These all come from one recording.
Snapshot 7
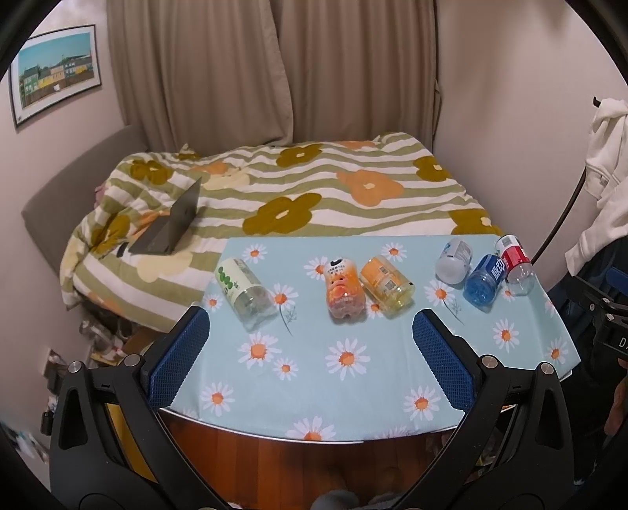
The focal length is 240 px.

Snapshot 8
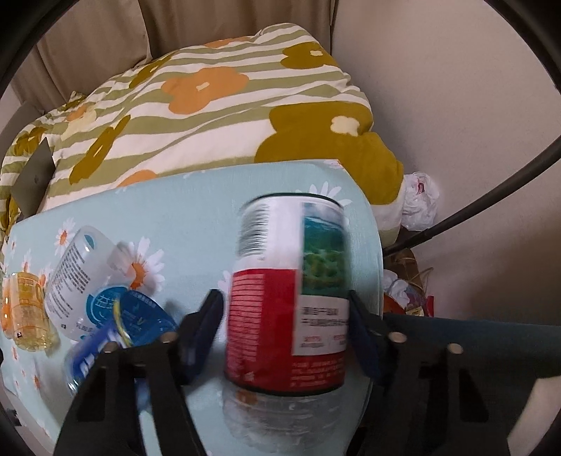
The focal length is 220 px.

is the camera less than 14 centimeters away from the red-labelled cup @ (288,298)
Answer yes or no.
Yes.
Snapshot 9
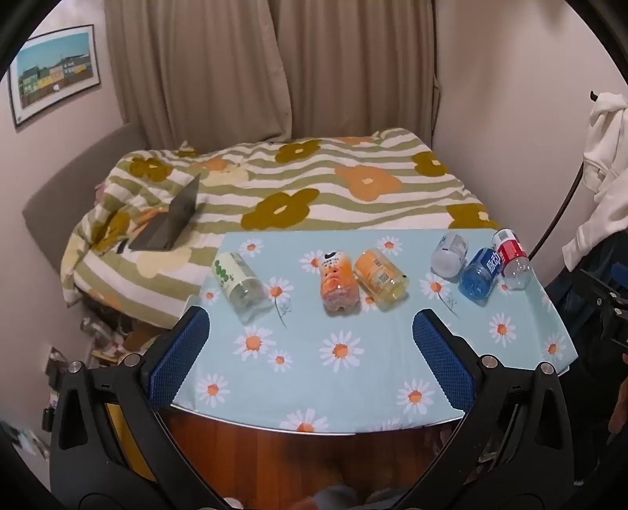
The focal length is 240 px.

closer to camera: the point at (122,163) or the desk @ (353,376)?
The desk @ (353,376).
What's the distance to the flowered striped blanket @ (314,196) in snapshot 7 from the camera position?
Roughly 91.8 centimeters.
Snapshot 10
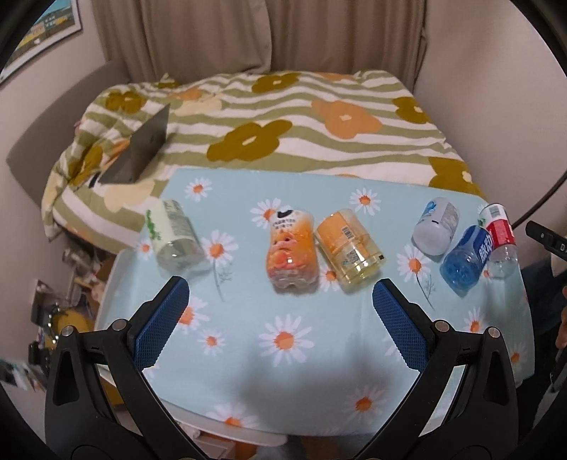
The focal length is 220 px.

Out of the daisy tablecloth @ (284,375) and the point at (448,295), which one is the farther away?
The point at (448,295).
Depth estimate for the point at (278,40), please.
Roughly 103.3 centimeters.
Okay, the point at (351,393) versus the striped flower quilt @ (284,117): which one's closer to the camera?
The point at (351,393).
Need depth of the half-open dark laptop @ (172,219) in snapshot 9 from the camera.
Roughly 75.2 centimeters.
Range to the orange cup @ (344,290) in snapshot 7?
Roughly 34.3 centimeters.
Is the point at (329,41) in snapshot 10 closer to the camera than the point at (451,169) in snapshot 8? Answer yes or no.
No.
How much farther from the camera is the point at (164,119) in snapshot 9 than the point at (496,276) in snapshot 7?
99.7 centimeters.
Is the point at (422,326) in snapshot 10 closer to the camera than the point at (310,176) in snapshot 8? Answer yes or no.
Yes.
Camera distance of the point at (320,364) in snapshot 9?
Roughly 31.2 centimeters.
